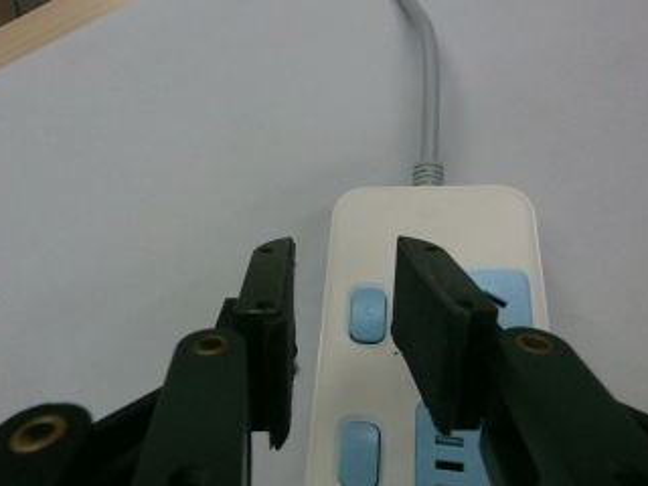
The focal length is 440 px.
> How much distance separates the camera from the strip located at (432, 217)? Reply in plain English.
The depth is 157 mm.
> How much distance separates the camera from the surface at (156, 61)? Reply in plain English.
The depth is 268 mm.
> How much distance separates the camera from the surface at (5, 347)? Reply in plain English.
The depth is 197 mm.
> How much distance separates the camera from the surface at (572, 90)? Reply in plain English.
The depth is 206 mm.
> How much distance separates the camera from the surface at (646, 335)? Reply in plain English.
The depth is 155 mm.
